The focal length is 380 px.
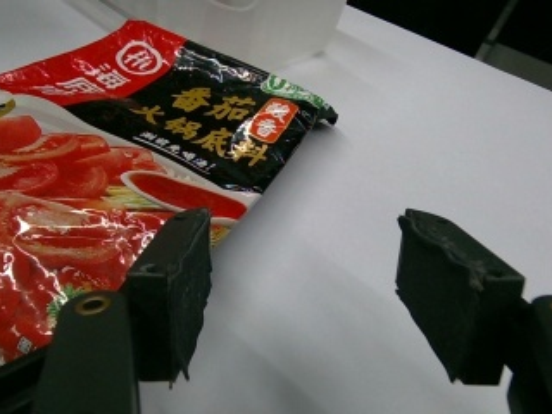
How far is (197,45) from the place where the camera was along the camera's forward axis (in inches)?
9.23

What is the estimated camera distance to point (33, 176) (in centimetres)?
12.8

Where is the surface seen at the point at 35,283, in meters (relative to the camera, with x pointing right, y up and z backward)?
(-0.068, -0.022, -0.104)

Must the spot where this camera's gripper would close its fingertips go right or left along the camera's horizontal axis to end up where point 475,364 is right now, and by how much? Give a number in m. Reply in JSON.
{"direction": "right", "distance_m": 0.032}

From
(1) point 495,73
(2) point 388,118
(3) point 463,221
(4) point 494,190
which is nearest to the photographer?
(3) point 463,221

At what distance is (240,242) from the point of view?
174 millimetres

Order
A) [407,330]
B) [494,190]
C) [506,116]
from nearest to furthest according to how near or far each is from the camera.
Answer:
[407,330], [494,190], [506,116]

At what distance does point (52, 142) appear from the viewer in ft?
0.484

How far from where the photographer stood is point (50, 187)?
127 mm

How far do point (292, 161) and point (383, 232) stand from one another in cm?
6.7

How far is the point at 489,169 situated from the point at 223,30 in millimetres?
202

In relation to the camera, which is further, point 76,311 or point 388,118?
point 388,118

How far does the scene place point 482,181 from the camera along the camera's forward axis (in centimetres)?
24.5

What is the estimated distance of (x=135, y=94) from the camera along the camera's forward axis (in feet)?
0.683

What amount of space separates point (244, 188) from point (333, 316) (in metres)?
0.066

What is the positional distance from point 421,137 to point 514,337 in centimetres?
22.4

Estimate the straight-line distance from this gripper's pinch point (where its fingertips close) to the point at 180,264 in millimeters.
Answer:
47

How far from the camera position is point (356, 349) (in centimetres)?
14.7

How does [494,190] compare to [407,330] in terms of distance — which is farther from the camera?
[494,190]

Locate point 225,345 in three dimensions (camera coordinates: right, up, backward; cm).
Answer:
(-1.9, -5.2, -13.9)

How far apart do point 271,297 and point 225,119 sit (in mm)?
97

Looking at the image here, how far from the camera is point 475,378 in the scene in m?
0.075

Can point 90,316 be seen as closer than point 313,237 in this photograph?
Yes

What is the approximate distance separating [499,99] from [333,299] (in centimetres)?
29.4

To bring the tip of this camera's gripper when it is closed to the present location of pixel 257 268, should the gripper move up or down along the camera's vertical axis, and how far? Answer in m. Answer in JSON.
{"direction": "down", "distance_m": 0.021}

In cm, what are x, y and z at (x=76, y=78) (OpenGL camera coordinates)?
(-10.8, 7.0, -20.0)

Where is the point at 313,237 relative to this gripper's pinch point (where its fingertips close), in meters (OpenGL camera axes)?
(0.011, -0.008, -0.071)
